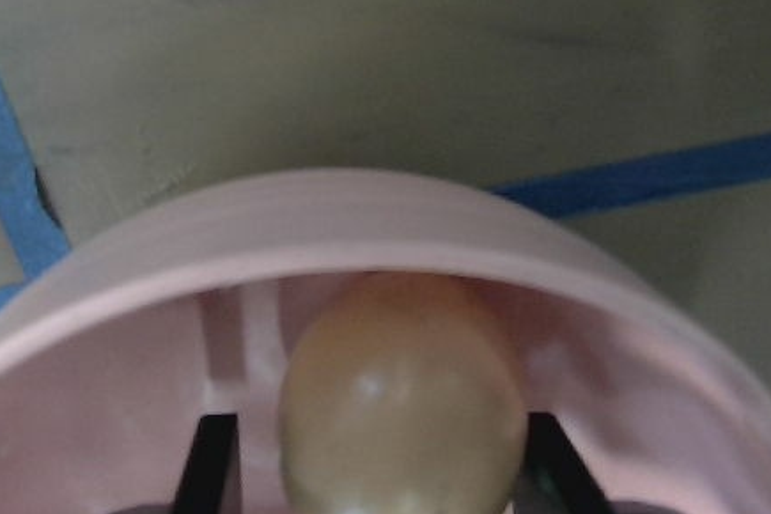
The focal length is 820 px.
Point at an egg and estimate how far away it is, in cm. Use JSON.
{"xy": [403, 415], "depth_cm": 12.3}
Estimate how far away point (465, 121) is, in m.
0.141
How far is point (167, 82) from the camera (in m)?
0.133
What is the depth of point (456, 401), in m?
0.123
